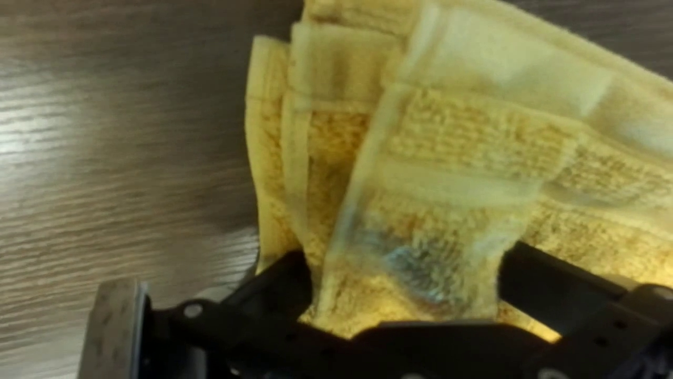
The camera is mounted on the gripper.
Estimate the camera's range to the yellow towel located at column 462, row 136. Give it in mm. Answer in JSON.
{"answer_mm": 116}
From the camera, how far is the point at column 146, row 105? Give it in mm. Answer in JSON.
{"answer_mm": 103}
I want to know how far the yellow towel located at column 462, row 136 is from the point at column 264, row 183. Give it in mm. Answer in JSON.
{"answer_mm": 62}
How much distance separates the camera from the point at column 457, row 55? Give it in mm. Answer in JSON.
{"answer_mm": 108}
In the actual world, the point at column 348, row 113 is how far from the point at column 521, row 107? Give it in mm. Answer in JSON.
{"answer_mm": 53}
what is distance of the point at column 521, row 107 to the camera
Give it in mm. Answer in JSON.
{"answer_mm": 117}
What depth would a depth sensor at the camera report for the point at column 152, row 230? Give it in mm. Answer in JSON.
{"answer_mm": 124}
In this picture, how far from the camera is the point at column 348, row 113? Give it in mm. Answer in JSON.
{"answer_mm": 113}
